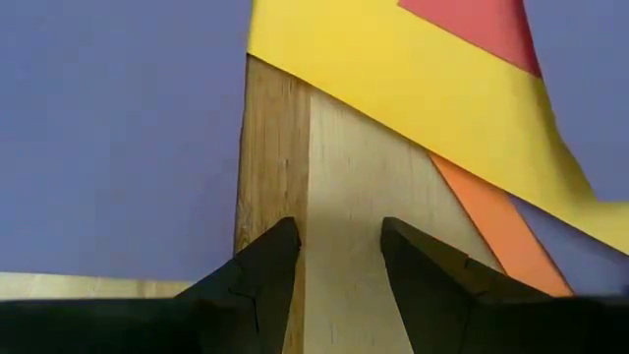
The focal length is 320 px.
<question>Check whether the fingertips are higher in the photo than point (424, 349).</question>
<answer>Yes.</answer>
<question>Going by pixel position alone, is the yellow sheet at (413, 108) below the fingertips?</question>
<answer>No.</answer>
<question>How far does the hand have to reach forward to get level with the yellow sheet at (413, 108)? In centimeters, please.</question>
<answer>~2.1 centimeters.</answer>
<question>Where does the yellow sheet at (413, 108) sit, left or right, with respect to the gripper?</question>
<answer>Right.</answer>
